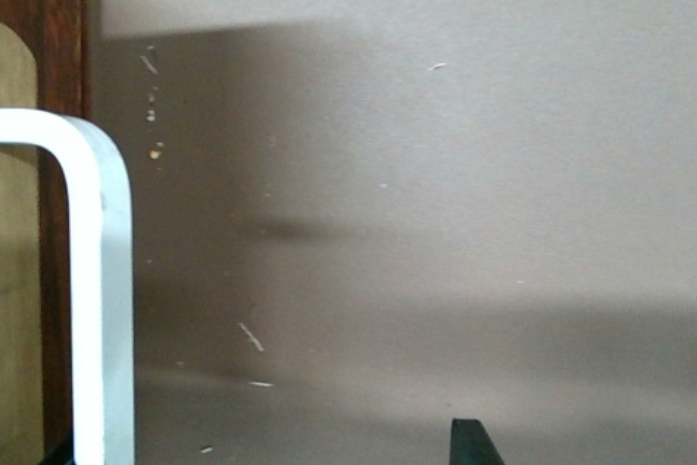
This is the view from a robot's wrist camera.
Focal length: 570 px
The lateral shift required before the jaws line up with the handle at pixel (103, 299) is 3.6 cm to the left.
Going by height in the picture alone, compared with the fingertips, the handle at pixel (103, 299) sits higher.
